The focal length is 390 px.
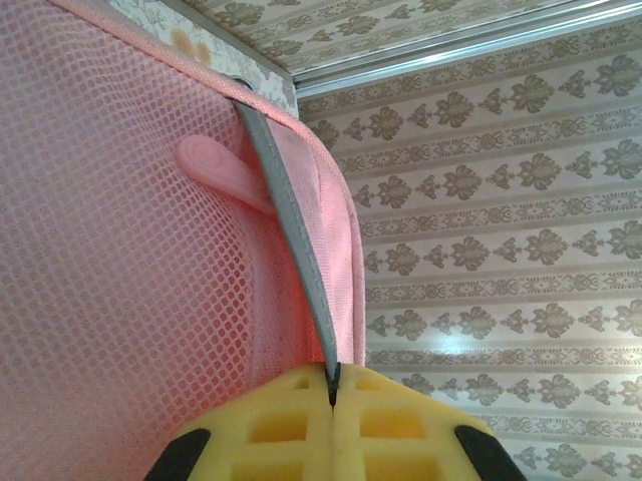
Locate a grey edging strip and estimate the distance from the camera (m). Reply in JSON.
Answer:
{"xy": [291, 220], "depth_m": 0.091}

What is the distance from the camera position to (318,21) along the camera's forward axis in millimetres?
605

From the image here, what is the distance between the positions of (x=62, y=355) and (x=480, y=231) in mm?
771

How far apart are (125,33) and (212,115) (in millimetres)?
28

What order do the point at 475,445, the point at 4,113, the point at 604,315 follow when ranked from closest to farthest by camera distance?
the point at 475,445, the point at 4,113, the point at 604,315

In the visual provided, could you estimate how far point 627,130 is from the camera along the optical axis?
665 mm

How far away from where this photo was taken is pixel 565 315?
731 mm

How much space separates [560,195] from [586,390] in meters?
0.37

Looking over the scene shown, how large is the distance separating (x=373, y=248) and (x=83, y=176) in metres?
0.76

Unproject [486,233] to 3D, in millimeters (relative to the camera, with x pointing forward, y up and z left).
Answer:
(760, 14, -315)

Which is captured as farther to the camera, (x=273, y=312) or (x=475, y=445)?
(x=273, y=312)

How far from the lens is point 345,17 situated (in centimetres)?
60.6

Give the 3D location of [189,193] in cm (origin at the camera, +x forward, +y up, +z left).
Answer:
(10.5, 1.3, 3.6)

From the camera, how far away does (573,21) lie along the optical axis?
0.66 m

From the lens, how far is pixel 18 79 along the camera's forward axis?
8.7 cm

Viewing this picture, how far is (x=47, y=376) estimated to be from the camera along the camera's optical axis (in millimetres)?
83

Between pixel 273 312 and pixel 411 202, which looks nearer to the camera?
pixel 273 312

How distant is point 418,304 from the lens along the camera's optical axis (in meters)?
0.82
